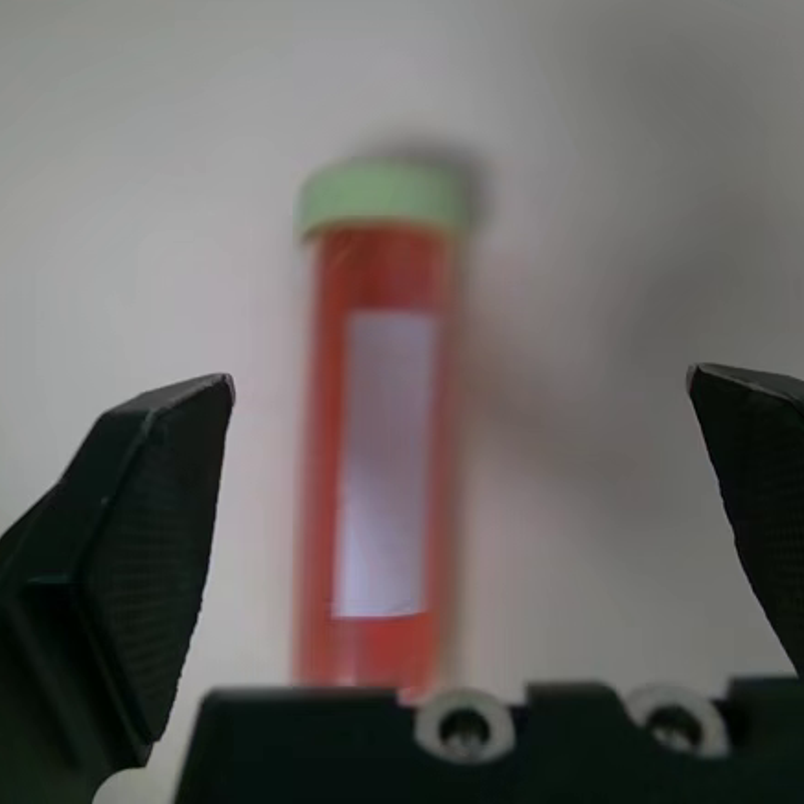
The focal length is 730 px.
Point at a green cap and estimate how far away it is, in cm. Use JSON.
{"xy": [359, 192], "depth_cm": 15.1}
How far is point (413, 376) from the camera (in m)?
0.150
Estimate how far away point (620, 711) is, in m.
0.055
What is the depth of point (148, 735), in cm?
7.1
